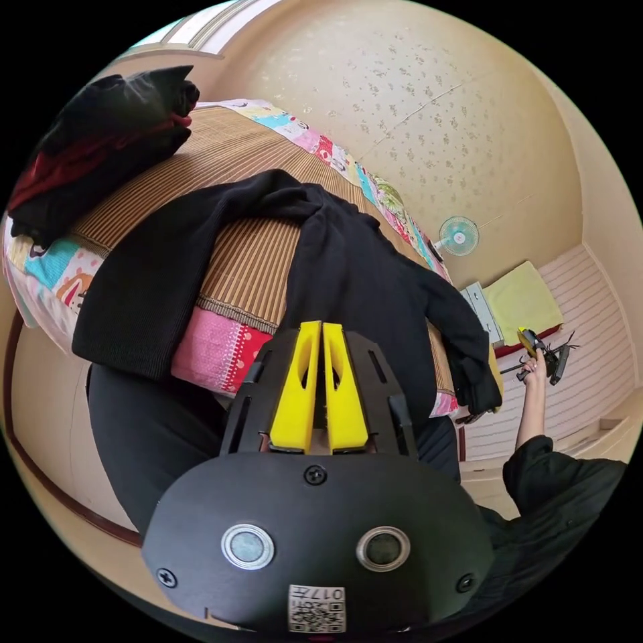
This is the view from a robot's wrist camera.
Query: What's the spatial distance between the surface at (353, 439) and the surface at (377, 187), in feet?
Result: 5.6
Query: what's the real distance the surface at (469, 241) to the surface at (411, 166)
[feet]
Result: 2.9
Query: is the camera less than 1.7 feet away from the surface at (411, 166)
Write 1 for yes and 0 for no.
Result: 0
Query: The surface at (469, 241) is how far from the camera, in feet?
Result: 4.6
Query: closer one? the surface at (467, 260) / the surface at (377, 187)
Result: surface at (377, 187)
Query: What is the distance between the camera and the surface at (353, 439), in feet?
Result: 0.2
